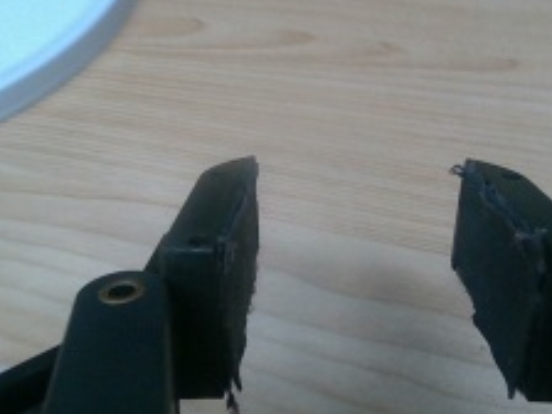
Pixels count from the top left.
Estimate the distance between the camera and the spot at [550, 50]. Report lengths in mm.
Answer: 215
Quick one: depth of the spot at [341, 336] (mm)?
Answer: 153
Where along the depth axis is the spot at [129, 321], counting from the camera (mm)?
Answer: 66
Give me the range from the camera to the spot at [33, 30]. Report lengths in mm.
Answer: 236
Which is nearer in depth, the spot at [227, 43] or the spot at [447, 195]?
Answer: spot at [447, 195]
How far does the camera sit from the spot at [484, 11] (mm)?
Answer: 235
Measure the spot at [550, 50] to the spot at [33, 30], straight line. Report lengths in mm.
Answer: 223
